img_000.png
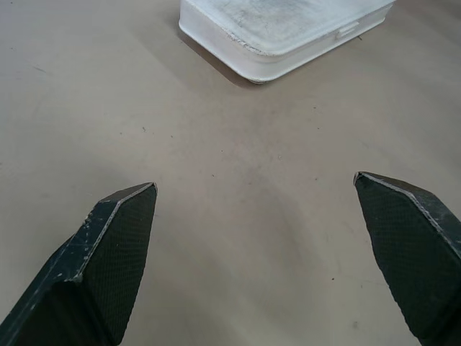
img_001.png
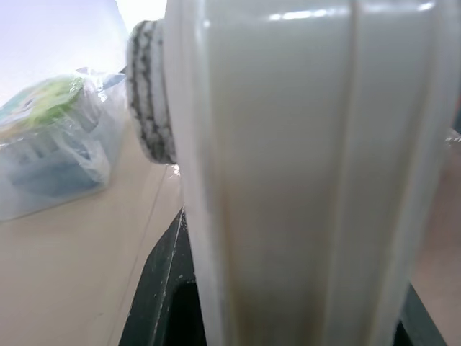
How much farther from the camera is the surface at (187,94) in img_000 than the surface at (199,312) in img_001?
11.6 cm

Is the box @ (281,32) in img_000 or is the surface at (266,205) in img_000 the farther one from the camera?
the box @ (281,32) in img_000

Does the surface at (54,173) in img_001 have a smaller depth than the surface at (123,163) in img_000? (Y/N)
N

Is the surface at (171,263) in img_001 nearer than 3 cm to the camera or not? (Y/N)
N

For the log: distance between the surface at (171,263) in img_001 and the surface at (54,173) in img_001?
41.1 cm

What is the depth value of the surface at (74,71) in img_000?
17.0 cm

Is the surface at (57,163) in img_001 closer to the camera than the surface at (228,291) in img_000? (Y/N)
N

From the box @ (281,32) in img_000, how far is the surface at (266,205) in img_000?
11.6 cm

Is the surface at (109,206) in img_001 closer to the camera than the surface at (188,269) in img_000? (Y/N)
N

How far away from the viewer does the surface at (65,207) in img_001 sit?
40.8 cm

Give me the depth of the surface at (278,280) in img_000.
12.6 cm

